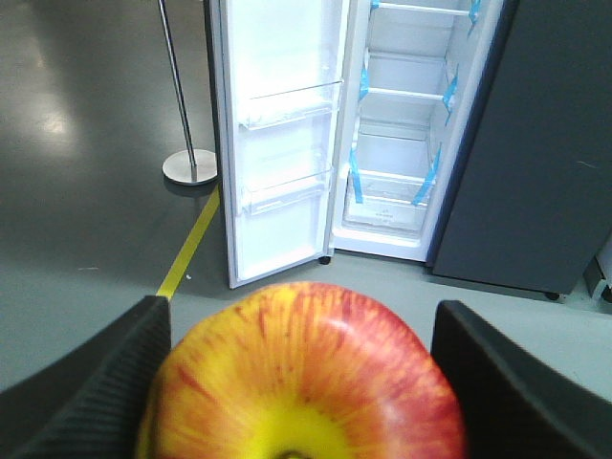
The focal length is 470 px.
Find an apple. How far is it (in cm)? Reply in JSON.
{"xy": [304, 370], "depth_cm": 9.0}
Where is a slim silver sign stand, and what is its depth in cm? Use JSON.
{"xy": [189, 166], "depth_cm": 216.7}
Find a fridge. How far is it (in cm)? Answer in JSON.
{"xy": [345, 99], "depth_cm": 132.6}
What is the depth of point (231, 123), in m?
1.169
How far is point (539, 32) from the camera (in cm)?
113.8
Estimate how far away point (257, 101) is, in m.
1.154
